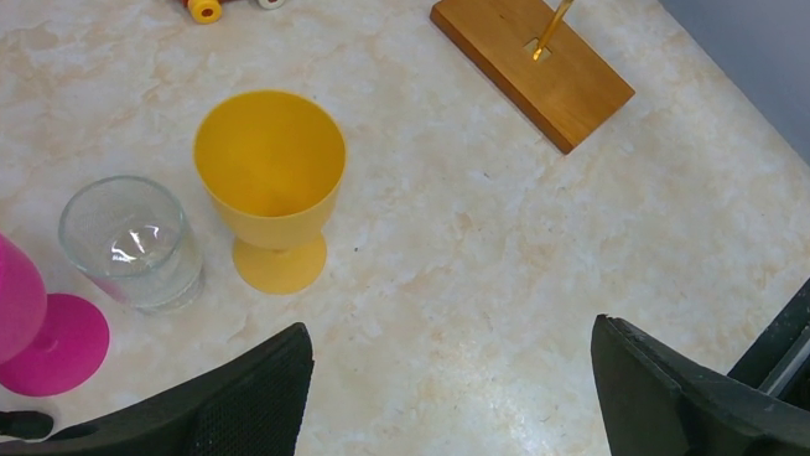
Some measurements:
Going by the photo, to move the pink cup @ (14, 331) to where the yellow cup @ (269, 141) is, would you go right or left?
right

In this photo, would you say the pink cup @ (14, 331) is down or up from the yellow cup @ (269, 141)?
down

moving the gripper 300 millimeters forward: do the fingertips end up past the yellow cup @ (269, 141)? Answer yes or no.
yes

